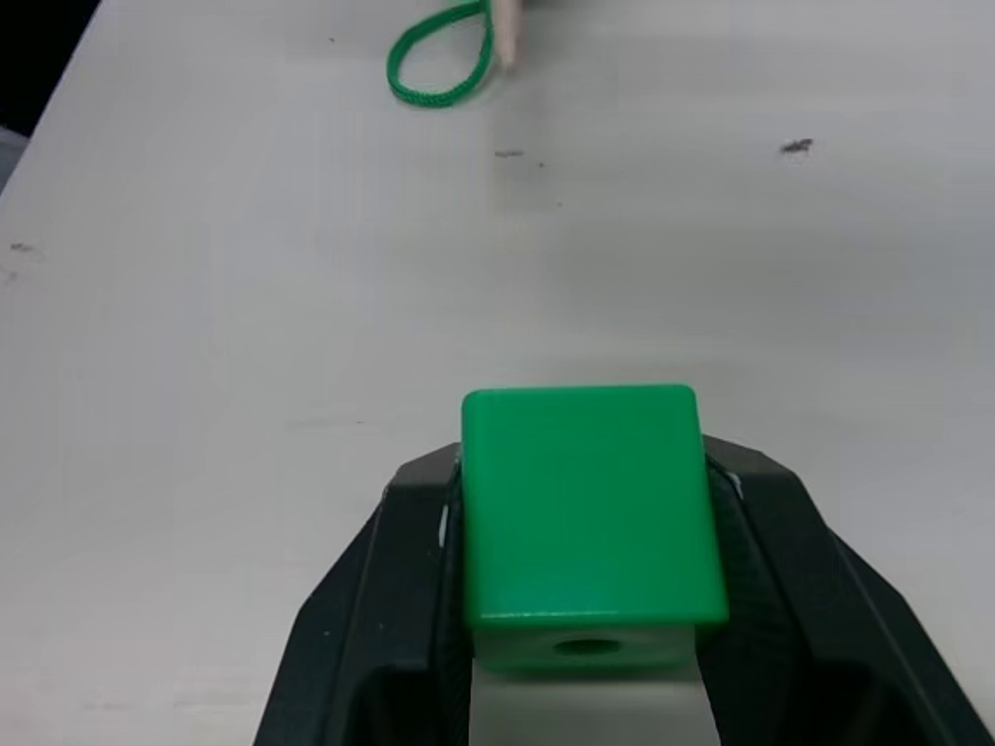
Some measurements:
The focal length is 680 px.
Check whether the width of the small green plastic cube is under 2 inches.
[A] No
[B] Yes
B
